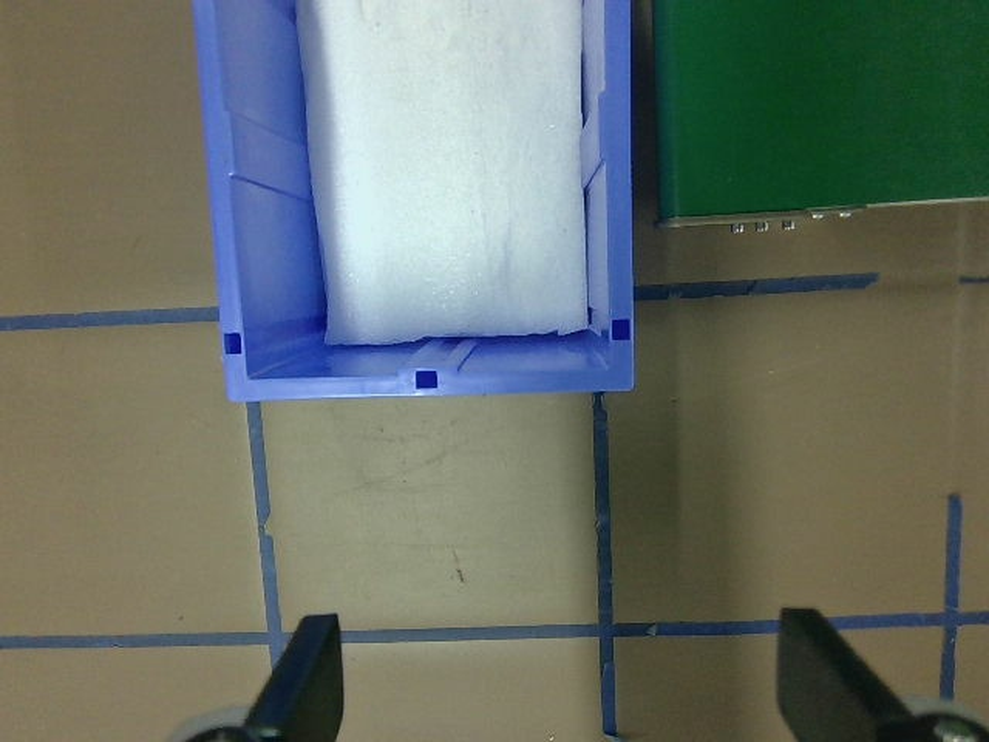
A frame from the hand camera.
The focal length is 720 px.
the white foam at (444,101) lateral offset from the fingertips:
left 4.8 centimeters
estimated depth of the white foam:
43.2 centimeters
